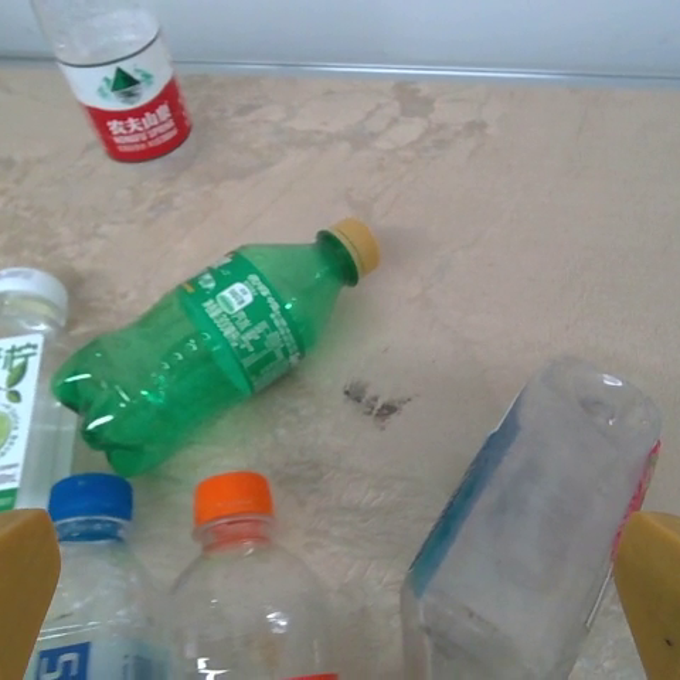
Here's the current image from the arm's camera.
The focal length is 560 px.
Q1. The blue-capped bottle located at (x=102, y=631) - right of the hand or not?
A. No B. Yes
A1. A

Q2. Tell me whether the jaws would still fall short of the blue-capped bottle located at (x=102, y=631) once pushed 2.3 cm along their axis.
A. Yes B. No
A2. A

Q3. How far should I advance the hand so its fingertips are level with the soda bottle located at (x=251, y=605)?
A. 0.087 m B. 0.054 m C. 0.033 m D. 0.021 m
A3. B

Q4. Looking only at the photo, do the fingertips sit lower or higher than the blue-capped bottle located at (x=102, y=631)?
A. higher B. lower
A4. A

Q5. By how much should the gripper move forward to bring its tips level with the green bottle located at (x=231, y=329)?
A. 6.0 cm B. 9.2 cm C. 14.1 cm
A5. C

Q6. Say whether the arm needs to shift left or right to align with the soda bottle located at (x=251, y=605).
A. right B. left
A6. B

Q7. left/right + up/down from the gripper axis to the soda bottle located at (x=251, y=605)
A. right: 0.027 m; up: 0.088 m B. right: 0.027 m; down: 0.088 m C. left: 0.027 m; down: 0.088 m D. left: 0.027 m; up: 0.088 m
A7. C

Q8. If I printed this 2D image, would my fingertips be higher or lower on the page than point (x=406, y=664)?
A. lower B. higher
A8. B

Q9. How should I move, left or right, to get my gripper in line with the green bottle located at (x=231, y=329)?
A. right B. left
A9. B

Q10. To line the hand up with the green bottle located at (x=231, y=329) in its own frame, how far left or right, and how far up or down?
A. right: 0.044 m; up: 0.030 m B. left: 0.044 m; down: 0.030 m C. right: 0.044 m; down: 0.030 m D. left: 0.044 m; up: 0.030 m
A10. B

